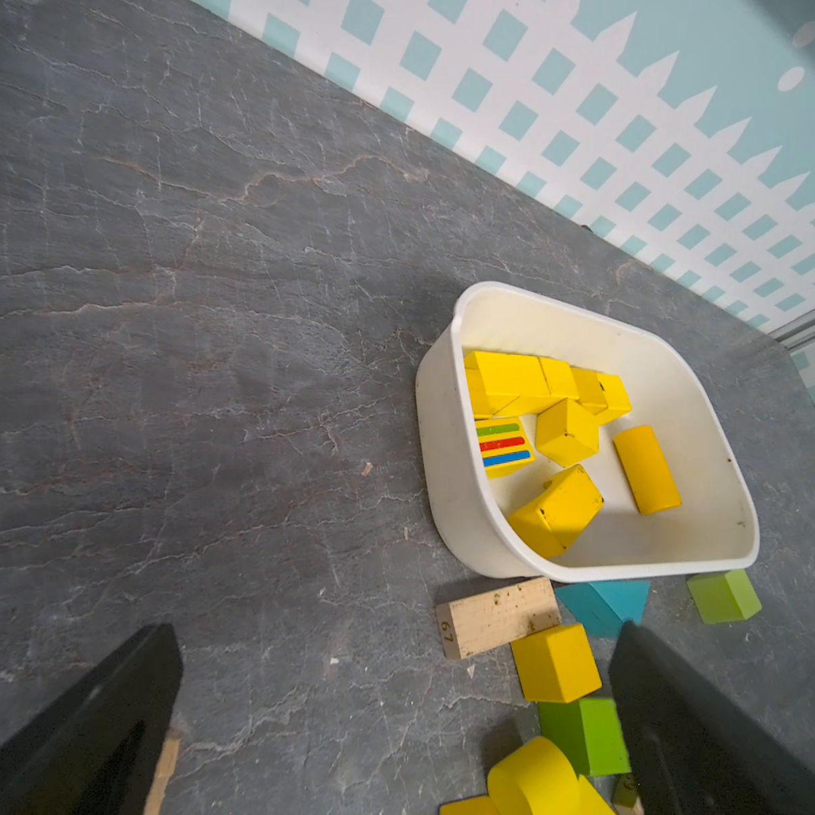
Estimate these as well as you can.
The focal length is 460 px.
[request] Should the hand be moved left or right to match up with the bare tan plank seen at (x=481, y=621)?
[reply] Right, no doubt.
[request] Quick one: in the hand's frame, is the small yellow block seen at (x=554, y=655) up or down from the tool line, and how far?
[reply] You'd move 12.5 cm down.
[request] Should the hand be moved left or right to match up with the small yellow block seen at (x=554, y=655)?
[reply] Right, no doubt.
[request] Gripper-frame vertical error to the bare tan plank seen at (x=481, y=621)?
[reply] In the tool frame, the vertical correction needed to align with the bare tan plank seen at (x=481, y=621) is 11.5 cm down.
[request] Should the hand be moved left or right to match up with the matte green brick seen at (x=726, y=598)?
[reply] Right, no doubt.
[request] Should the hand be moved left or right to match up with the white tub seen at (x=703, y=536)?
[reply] Right, no doubt.
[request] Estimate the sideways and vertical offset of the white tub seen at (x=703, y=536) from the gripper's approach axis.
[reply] In the gripper frame, pointing the fingers straight at the white tub seen at (x=703, y=536) calls for a shift of 22.2 cm right and 14.1 cm down.
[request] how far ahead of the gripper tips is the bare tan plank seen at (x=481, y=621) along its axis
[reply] About 9.8 cm, forward only.
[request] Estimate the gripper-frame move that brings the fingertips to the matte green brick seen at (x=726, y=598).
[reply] It's 24.2 cm right, 18.2 cm down and 16.8 cm forward in the gripper's frame.
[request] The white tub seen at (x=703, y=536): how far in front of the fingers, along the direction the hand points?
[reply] 18.3 cm in the pointing direction.
